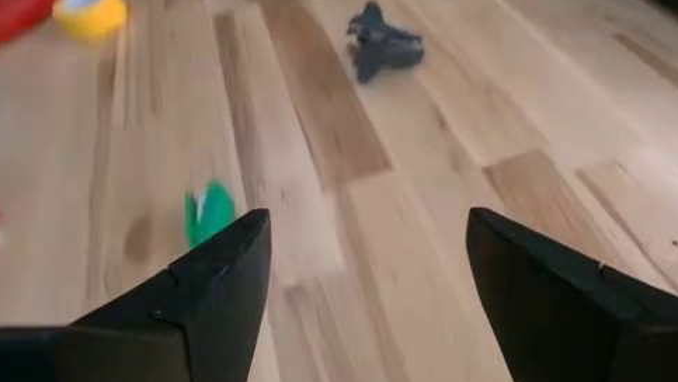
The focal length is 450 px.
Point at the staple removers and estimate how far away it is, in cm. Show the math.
Pixel: (382, 40)
Edge pixels: (369, 2), (392, 70)
Span in pixels = sqrt((392 - 369)^2 + (70 - 2)^2) = 72 px
True span: about 5.5 cm
Depth = focal length * true span / span in pixels = 450 * 5.5 / 72 = 34.4 cm
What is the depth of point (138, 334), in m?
0.047
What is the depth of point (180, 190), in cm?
28.1
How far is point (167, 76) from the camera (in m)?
0.363
